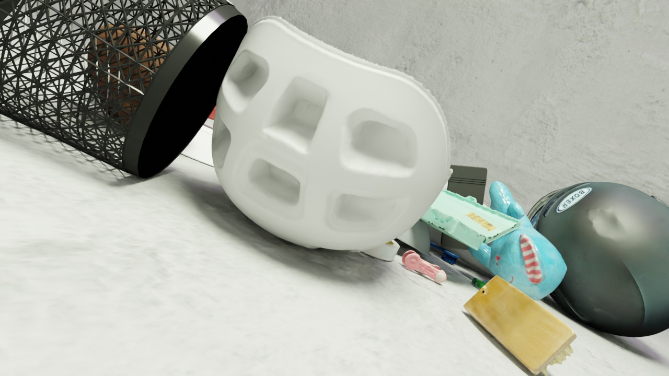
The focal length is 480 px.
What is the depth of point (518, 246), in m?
0.648
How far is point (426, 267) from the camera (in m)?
0.574
